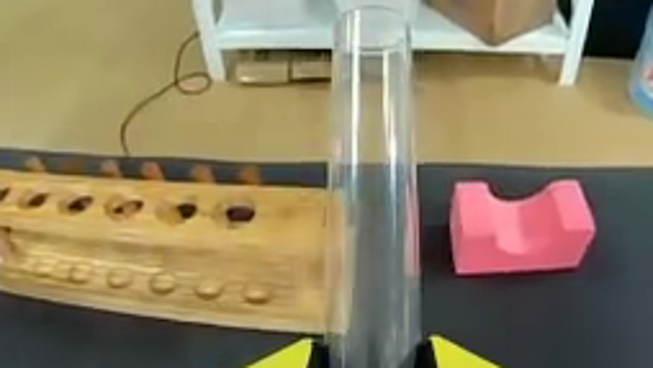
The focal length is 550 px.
To pick up the small pink block, how wide is it across?
1.8 inches
